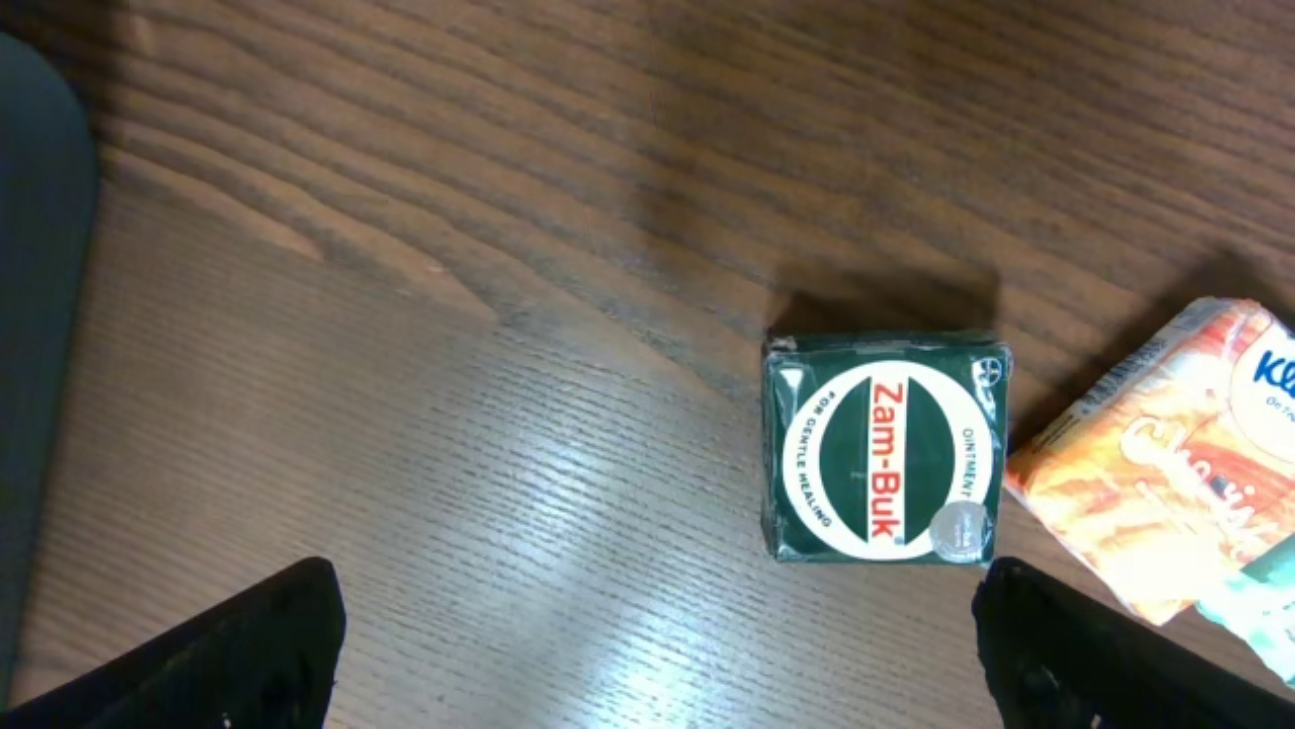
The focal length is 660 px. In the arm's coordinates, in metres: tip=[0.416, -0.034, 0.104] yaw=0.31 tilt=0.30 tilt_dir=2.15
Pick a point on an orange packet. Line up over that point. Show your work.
Orange packet: pixel (1154, 478)
Spot straight below the gripper: (680, 415)
Gap right in the picture ≈ 0.122 m
Gap up in the picture ≈ -0.006 m
Picture right, in the arm's axes = (cos(yaw), sin(yaw)) = (cos(0.31), sin(0.31)) = (0.952, 0.305)
Picture up, in the arm's axes = (-sin(yaw), cos(yaw)) = (-0.305, 0.952)
Move = gap right · picture right + gap up · picture up = 0.122 · (0.952, 0.305) + (-0.006) · (-0.305, 0.952) = (0.118, 0.031) m
New position = tip + move = (0.416, -0.034) + (0.118, 0.031) = (0.534, -0.003) m
Length of the move = √(0.118² + 0.031²) = 0.122 m
Already lined up (within 0.02 m)? 0.122 ≥ 0.02, so no
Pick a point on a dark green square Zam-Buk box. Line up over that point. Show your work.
Dark green square Zam-Buk box: pixel (883, 401)
Spot straight below the gripper: (680, 415)
Gap right in the picture ≈ 0.054 m
Gap up in the picture ≈ 0.011 m
Picture right, in the arm's axes = (cos(yaw), sin(yaw)) = (cos(0.31), sin(0.31)) = (0.952, 0.305)
Picture up, in the arm's axes = (-sin(yaw), cos(yaw)) = (-0.305, 0.952)
Move = gap right · picture right + gap up · picture up = 0.054 · (0.952, 0.305) + 0.011 · (-0.305, 0.952) = (0.048, 0.027) m
New position = tip + move = (0.416, -0.034) + (0.048, 0.027) = (0.464, -0.007) m
Length of the move = √(0.048² + 0.027²) = 0.055 m
Already lined up (within 0.02 m)? 0.055 ≥ 0.02, so no
